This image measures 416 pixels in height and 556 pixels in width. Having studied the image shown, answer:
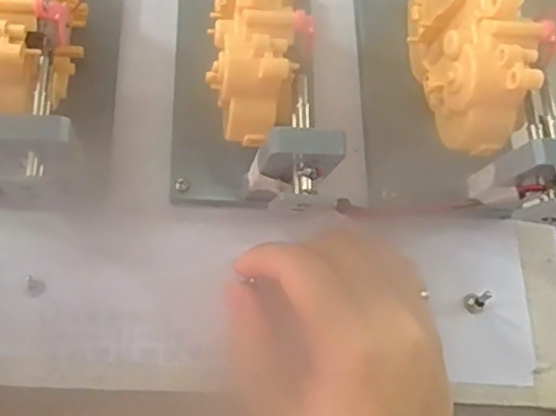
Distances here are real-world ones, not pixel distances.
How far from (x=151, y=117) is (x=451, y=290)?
0.16 meters

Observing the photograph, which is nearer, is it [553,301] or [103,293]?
[103,293]

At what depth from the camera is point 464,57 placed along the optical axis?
9.95 inches

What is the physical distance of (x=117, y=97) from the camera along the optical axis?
292mm

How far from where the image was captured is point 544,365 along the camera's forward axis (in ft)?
1.01

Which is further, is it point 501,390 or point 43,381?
point 501,390

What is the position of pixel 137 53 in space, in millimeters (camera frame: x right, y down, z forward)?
(-72, -79, 299)

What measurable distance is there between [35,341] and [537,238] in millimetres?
240

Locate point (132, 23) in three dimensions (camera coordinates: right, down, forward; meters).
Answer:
(-0.075, -0.095, 0.301)

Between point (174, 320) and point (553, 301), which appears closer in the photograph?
point (174, 320)

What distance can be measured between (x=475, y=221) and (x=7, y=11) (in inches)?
9.22

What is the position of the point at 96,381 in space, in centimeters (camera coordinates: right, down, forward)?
(-8.0, 7.6, 26.9)

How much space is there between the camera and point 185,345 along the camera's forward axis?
277mm

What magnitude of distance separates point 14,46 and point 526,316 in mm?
256

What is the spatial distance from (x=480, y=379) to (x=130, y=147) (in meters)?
0.19

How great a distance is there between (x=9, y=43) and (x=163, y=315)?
13.7 cm

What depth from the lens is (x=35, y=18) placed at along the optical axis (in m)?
0.21

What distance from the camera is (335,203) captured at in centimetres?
30.7

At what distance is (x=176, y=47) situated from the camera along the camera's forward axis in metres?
0.30

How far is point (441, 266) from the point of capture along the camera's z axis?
1.007 feet

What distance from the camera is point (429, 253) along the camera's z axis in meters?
0.31
